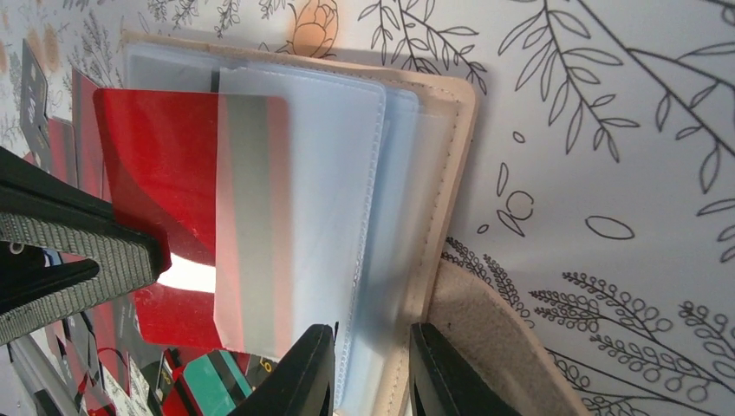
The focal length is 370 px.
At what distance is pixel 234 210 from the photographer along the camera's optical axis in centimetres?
11.0

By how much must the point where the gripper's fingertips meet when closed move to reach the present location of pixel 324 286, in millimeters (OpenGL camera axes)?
(-14, 13, -9)

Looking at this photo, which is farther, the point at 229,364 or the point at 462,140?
the point at 229,364

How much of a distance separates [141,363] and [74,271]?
138mm

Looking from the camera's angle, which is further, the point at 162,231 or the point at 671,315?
the point at 162,231

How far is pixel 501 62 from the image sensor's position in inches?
2.96

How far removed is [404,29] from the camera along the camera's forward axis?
8.7 cm

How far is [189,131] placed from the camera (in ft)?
0.338

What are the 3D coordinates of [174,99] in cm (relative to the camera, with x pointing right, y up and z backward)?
(-5.3, 3.0, -10.0)

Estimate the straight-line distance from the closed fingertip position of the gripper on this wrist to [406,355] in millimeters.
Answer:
8

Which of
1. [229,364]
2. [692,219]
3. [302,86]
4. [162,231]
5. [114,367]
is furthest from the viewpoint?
[114,367]

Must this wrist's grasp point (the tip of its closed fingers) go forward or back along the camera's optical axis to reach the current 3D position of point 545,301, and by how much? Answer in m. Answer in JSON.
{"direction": "back", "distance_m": 0.018}

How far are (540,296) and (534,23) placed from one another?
5.5 cm

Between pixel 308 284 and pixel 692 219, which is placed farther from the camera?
pixel 308 284

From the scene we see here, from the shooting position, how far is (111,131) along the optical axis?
0.104 meters

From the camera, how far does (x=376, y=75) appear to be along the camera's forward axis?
0.305 feet

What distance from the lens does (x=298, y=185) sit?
0.101 meters

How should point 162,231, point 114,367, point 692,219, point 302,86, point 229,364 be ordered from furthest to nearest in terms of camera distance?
point 114,367 > point 229,364 > point 162,231 > point 302,86 > point 692,219

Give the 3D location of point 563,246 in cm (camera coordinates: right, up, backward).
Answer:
(3.9, -0.7, -7.4)

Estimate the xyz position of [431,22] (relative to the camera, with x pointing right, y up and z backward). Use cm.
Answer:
(1.4, 4.2, -8.3)

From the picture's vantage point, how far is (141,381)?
23.7 centimetres

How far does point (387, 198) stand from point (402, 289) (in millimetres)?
23

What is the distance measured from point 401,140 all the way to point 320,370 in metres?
0.052

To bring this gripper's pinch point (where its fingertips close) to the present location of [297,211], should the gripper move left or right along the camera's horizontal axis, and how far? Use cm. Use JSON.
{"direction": "left", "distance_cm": 2.2}

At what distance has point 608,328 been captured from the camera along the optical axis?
0.071 metres

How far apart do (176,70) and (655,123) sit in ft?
0.444
